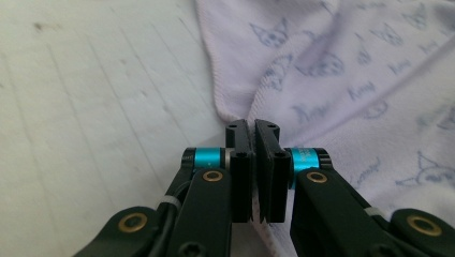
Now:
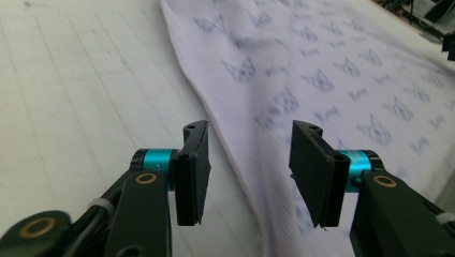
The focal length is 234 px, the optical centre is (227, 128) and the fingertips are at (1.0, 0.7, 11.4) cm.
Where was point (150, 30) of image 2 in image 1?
[194, 50]
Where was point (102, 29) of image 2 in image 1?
[134, 57]
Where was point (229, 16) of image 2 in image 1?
[294, 19]
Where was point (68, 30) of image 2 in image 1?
[91, 62]
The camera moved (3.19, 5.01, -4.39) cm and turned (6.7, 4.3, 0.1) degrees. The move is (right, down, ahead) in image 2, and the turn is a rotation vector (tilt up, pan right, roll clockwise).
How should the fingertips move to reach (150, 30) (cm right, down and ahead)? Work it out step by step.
Match in image 1: (194, 50)
Lens distortion: small
Without the rotation = (194, 50) rotated by (-6.7, -4.3, -0.1) degrees = (177, 79)
Shift in y = 79 − 30 = 49 px
Pixels from centre = 79 − 128 = -49 px
Depth = (focal length × move down − pixels from centre × move ahead) / shift = (234 × 5.01 − (-49) × (-4.39)) / 49 = (1172.34 − 215.11) / 49 = 957.23 / 49 = 19.5 cm
Right of the camera ≈ -6.5 cm
Down from the camera ≈ -8.3 cm
From the fingertips = (right, down, depth) − fingertips = (-6.5, -8.3, 19.5) − (1.0, 0.7, 11.4) = (-7.5, -9.0, 8.1) cm
If I closed now, would that point be between the fingertips? no
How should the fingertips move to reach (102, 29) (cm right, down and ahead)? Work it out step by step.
Match in image 1: (134, 57)
Lens distortion: small
Without the rotation = (134, 57) rotated by (-6.7, -4.3, -0.1) degrees = (116, 84)
Shift in y = 84 − 29 = 55 px
Pixels from centre = 84 − 128 = -44 px
Depth = (focal length × move down − pixels from centre × move ahead) / shift = (234 × 5.01 − (-44) × (-4.39)) / 55 = (1172.34 − 193.16) / 55 = 979.18 / 55 = 17.8 cm
Right of the camera = (x − centre x) × depth / focal length = (102 − 227) × 17.8 / 234 = -9.5 cm
Down from the camera = (y − centre y) × depth / focal length = (29 − 128) × 17.8 / 234 = -7.5 cm
From the fingertips = (right, down, depth) − fingertips = (-9.5, -7.5, 17.8) − (1.0, 0.7, 11.4) = (-10.5, -8.2, 6.4) cm
If I closed now, would that point be between the fingertips? no
